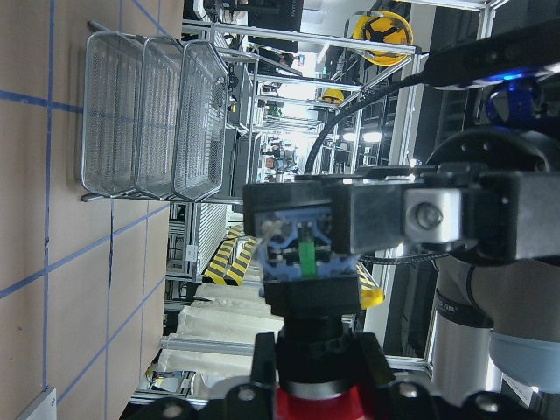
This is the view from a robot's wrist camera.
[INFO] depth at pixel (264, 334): 15cm
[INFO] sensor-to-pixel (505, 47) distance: 20cm
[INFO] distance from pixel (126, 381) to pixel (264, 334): 104cm
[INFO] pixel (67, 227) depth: 65cm
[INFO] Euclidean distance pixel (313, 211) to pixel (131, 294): 98cm
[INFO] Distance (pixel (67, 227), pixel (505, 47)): 65cm
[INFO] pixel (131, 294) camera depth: 101cm
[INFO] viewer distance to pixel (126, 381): 104cm
